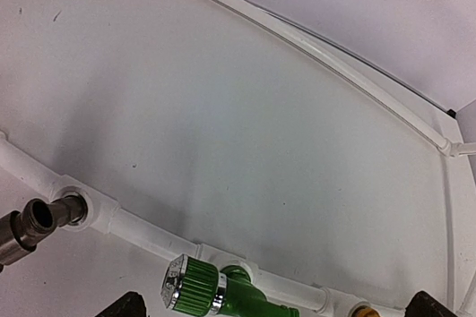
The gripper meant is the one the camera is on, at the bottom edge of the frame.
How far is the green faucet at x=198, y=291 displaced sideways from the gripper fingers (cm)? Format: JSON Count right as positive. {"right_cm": -4.9}
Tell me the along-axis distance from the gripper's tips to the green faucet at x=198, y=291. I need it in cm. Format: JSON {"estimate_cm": 5.5}
